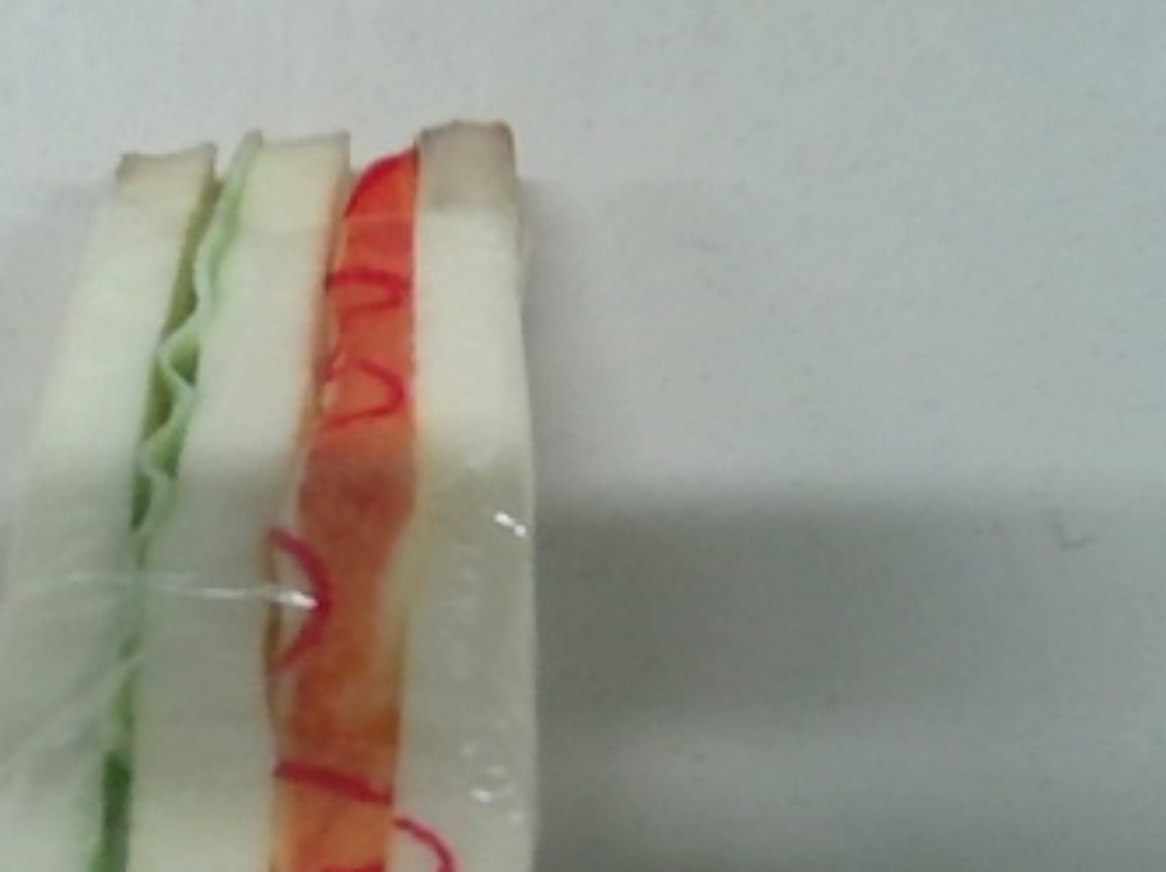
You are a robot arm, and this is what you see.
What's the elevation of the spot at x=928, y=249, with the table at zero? 0.0 inches
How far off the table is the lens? 7.1 inches
